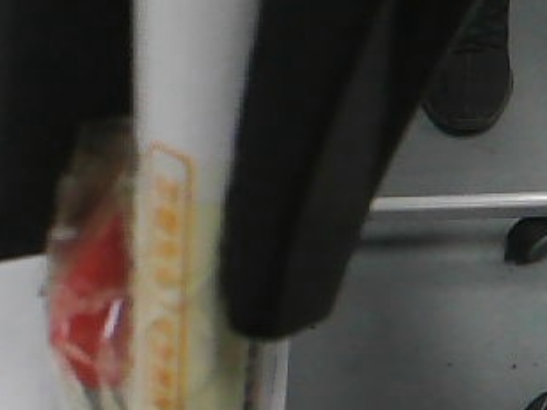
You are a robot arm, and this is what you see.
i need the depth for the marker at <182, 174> 8.0 cm.
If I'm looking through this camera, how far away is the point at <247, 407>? 9.2 cm.
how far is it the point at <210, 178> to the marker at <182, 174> 0.3 cm.
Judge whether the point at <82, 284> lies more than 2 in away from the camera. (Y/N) Y.
